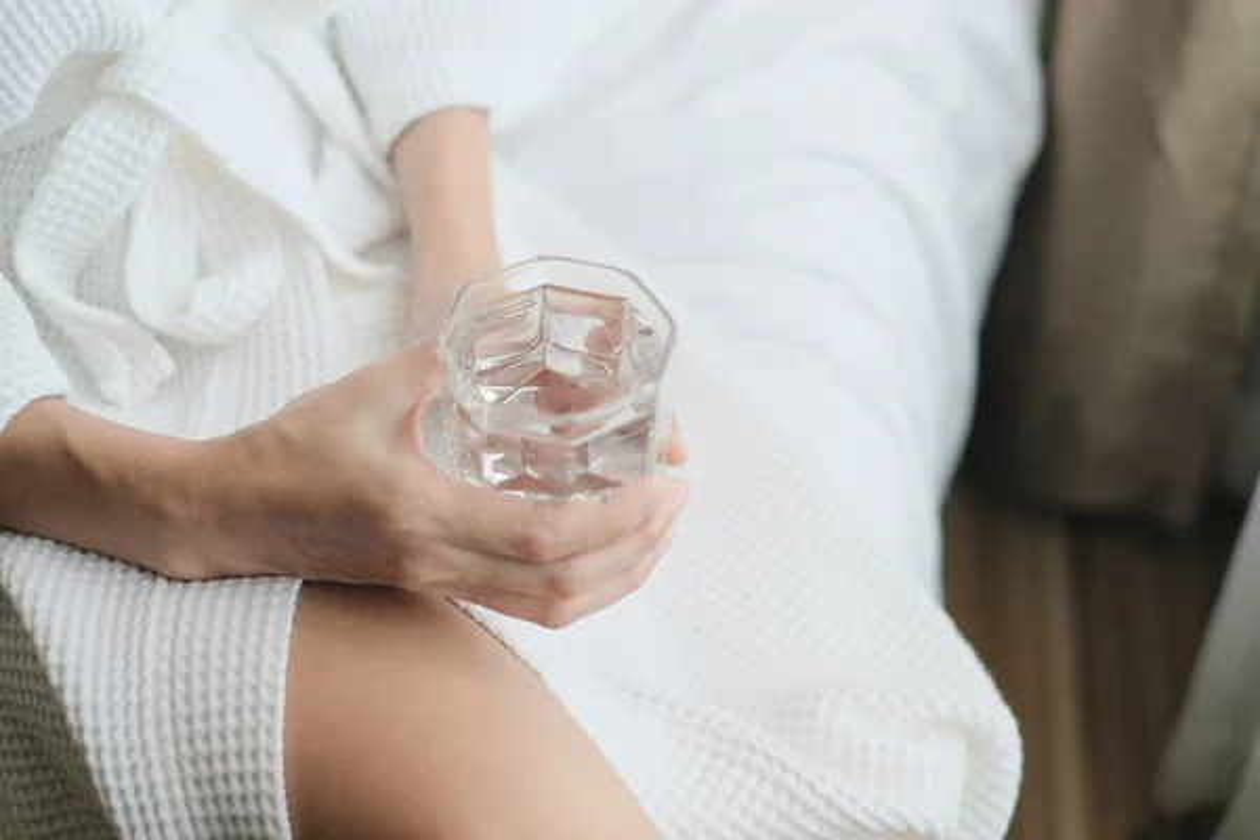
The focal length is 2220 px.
<question>How far from the camera would you say the clear drinking glass at (555, 379) is?</question>
<answer>76.8 centimetres.</answer>
<question>Point (971, 15): less than 40 centimetres from camera? Write 1 for yes and 0 for no.</question>
<answer>0</answer>
<question>What's the spatial distance between the clear drinking glass at (555, 379) and point (1132, 9)?</question>
<answer>47.5 centimetres.</answer>
<question>What's the straight distance from point (845, 318) over to point (891, 687)?</question>
<answer>18.7 centimetres.</answer>
<question>Please report the distance between the lens and point (891, 687).</question>
<answer>79.5 centimetres.</answer>
<question>Give me the depth of point (1132, 9).</question>
<answer>110.4 centimetres.</answer>
<question>Determine whether point (845, 318) is positioned at a distance of less than 47 centimetres from the camera. Write 1 for yes and 0 for no.</question>
<answer>0</answer>
